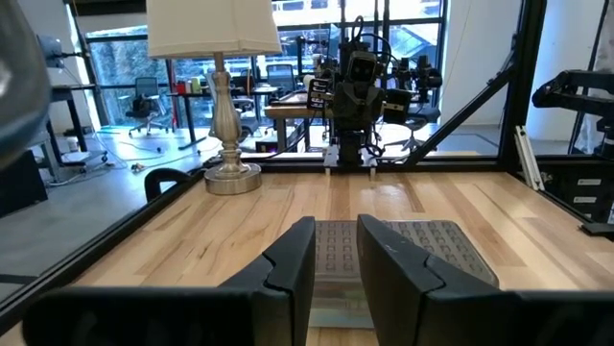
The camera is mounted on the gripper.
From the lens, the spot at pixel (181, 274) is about 0.41 meters away.
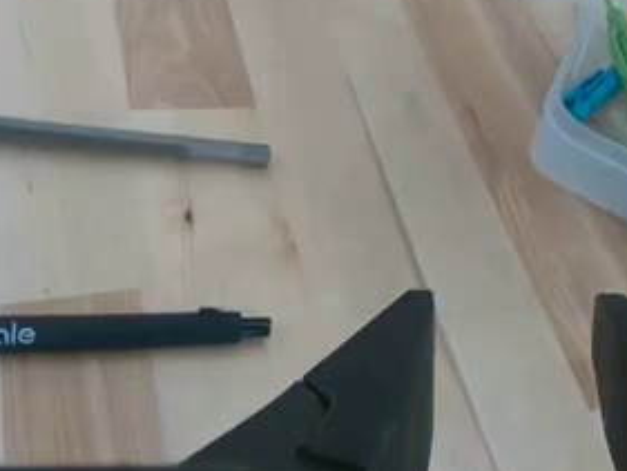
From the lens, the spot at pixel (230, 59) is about 0.30 meters away.
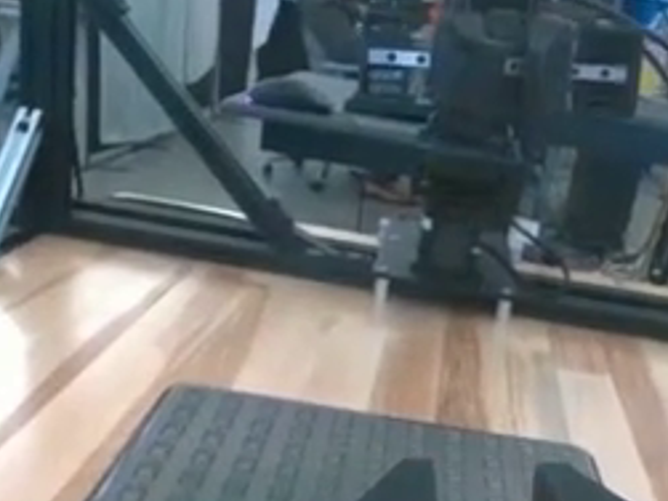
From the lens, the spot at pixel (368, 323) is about 0.69 meters away.
